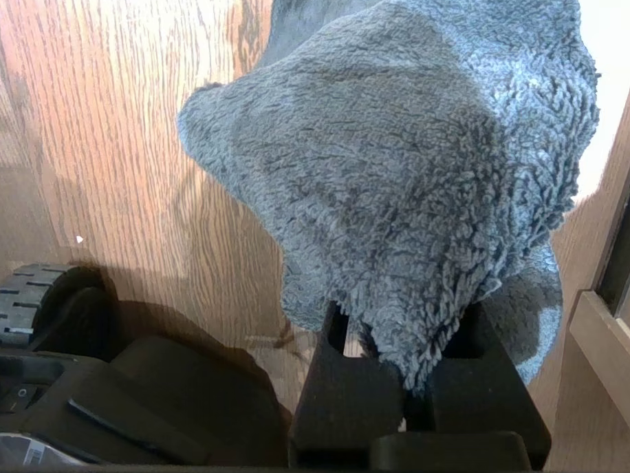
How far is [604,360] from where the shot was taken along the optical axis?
434mm

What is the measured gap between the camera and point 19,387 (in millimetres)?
367

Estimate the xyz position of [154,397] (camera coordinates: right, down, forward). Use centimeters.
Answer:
(-13.6, 13.5, 38.6)

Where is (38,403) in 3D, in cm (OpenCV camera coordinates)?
(-19.9, 12.0, 33.5)

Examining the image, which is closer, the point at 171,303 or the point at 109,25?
the point at 109,25

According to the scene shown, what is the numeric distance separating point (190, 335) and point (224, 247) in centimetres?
13.9

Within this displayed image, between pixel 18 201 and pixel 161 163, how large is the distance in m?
0.174

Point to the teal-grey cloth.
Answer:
[398, 158]

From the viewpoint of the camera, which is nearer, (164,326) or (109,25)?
(109,25)

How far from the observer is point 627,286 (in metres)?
0.420

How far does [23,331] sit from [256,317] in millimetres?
232

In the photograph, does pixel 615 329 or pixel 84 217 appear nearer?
pixel 615 329

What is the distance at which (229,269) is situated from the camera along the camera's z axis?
528 millimetres

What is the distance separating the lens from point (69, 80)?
1.474 feet

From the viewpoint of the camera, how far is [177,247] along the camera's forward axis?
0.521 meters

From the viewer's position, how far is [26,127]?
475 millimetres

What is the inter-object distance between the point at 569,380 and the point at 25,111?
2.423 ft

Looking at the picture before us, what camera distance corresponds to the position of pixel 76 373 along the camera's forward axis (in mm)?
362
